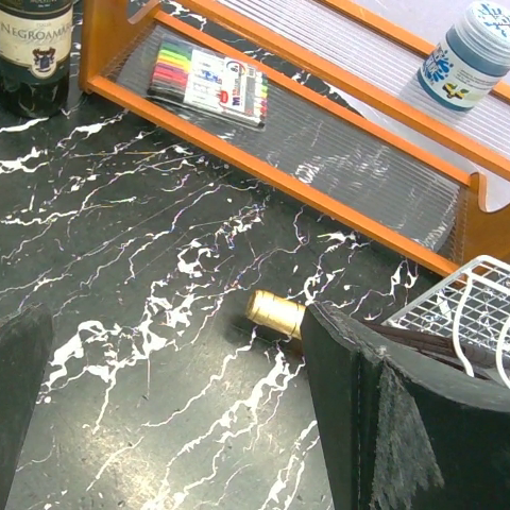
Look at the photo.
The side offset from the fingertips to the dark wine bottle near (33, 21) works out to 0.13 meters left.
Looking down the gripper's axis, the fingertips are behind the dark wine bottle by 0.33 meters.
